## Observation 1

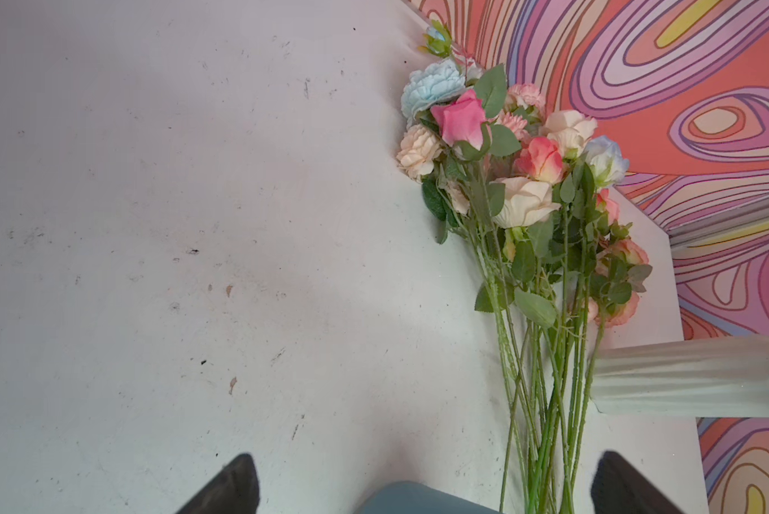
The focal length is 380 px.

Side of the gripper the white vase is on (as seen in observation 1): right
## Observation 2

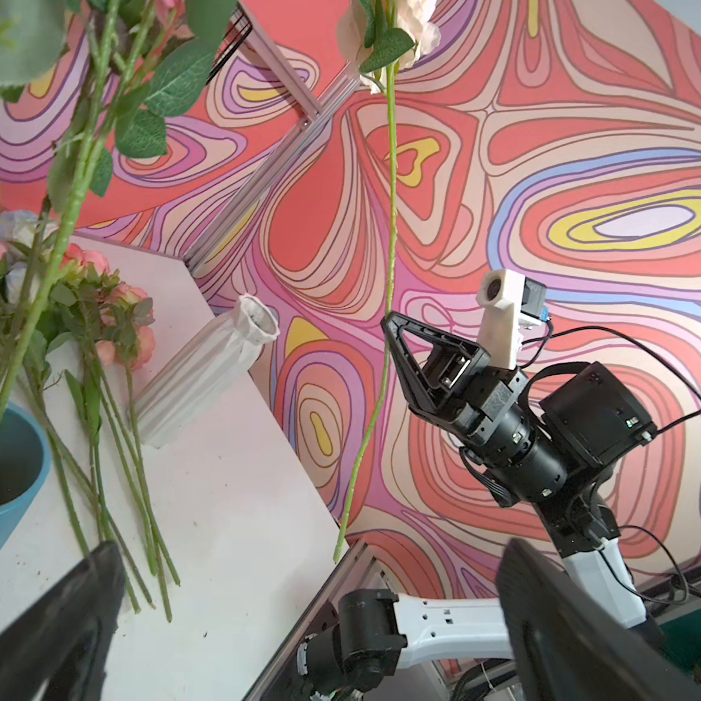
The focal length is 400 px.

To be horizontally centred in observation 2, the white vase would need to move right.
